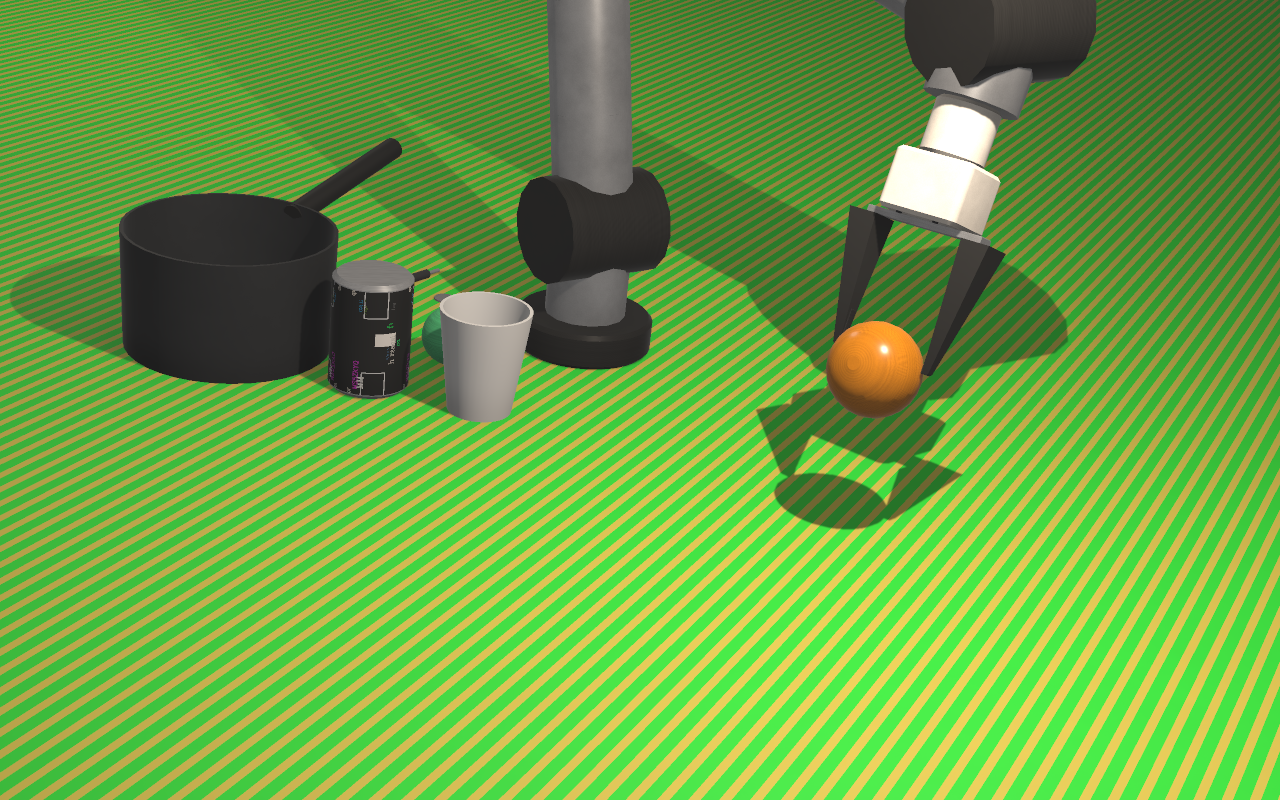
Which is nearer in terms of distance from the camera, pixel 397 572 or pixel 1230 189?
pixel 397 572

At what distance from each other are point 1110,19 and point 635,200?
205.6cm

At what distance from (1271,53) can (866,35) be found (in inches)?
30.66

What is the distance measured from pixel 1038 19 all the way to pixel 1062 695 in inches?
20.39

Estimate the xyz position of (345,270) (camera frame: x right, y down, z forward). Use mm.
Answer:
(-265, -117, 1778)

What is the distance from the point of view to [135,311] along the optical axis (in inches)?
70.64

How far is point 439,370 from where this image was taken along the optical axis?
6.134 feet

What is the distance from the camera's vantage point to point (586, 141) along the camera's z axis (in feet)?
6.095

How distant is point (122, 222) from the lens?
1816 mm

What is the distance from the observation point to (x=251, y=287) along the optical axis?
1.757 m

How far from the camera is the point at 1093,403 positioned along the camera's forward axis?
1.963m

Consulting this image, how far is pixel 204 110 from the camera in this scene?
2.553 m

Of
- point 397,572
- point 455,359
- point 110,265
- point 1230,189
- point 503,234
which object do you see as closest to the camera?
point 397,572

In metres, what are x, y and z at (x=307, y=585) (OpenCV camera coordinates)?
(-0.249, 0.139, 1.479)

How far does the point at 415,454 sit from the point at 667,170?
92.1cm

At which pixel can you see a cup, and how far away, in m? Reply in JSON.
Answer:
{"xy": [483, 352], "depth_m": 1.736}

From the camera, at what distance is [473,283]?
2.087m

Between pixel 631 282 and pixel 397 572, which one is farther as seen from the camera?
pixel 631 282
